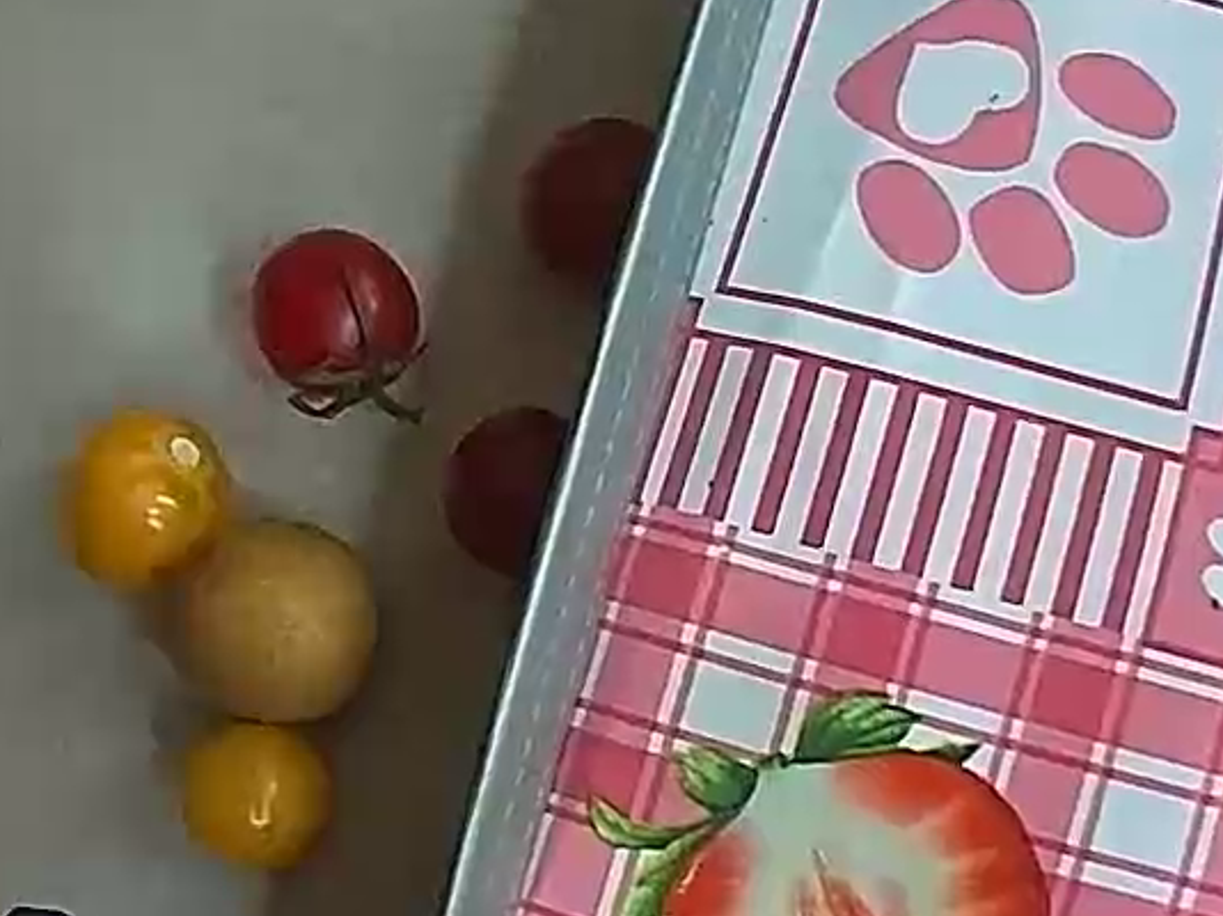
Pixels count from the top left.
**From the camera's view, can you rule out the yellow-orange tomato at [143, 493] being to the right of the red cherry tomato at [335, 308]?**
Yes

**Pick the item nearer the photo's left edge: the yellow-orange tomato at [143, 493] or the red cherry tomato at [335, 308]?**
The yellow-orange tomato

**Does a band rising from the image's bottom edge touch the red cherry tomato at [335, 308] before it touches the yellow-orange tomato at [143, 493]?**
No

